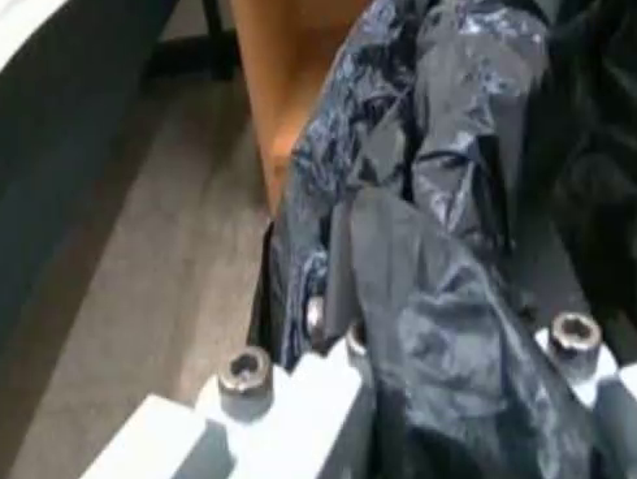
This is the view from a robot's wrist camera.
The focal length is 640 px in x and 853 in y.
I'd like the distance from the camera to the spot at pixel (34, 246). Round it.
~49 centimeters
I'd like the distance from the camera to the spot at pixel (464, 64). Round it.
~11 centimeters
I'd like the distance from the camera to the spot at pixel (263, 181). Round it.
~90 centimeters
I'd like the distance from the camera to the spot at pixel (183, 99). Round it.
~109 centimeters
